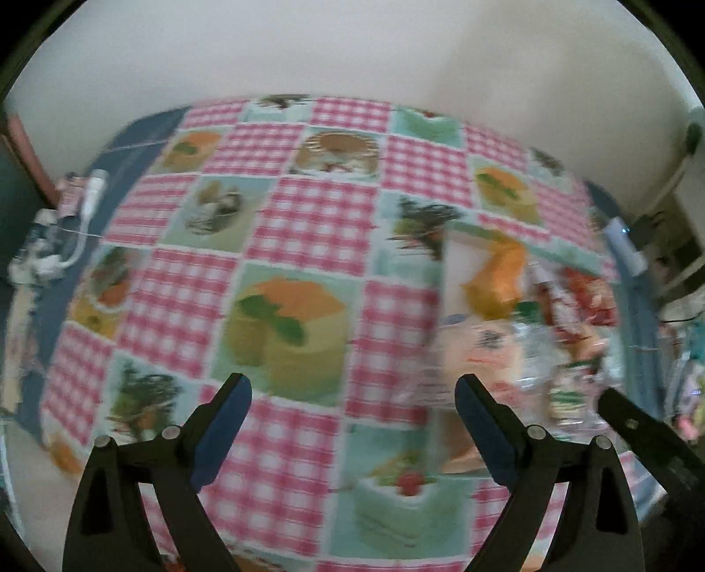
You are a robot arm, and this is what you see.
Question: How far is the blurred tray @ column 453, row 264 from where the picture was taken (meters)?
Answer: 0.254 meters

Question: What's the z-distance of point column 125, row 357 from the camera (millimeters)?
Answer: 195 millimeters

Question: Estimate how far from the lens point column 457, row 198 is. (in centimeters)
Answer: 29.9 centimeters

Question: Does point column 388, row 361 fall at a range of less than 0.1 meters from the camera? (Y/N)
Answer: N

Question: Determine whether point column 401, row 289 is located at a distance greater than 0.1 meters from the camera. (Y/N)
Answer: Y

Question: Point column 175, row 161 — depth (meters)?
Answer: 0.312 meters

